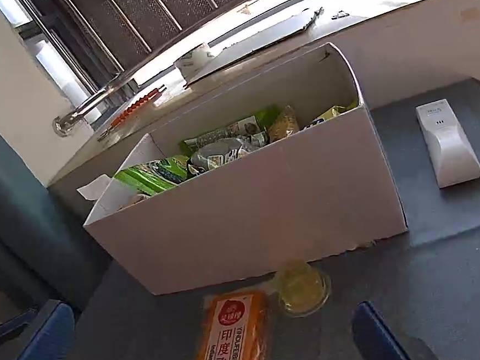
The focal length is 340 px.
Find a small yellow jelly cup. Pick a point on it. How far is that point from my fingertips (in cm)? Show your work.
Where the fingertips would meet: at (212, 299), depth ~ 12.9 cm
Small yellow jelly cup: at (302, 287), depth ~ 26.1 cm
Ahead = object depth - fingertip depth = 26.1 - 12.9 = 13.2 cm
Right of the fingertips ~ 7.4 cm
Down from the fingertips ~ 2.9 cm
Distance = sqrt(ahead**2 + right**2 + down**2) = sqrt(13.2**2 + 7.4**2 + 2.9**2) = 15.4 cm
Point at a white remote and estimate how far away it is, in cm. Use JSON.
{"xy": [448, 145], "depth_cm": 24.5}
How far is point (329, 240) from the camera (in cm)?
26.8
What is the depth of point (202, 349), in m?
0.265
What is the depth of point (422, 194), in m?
0.262
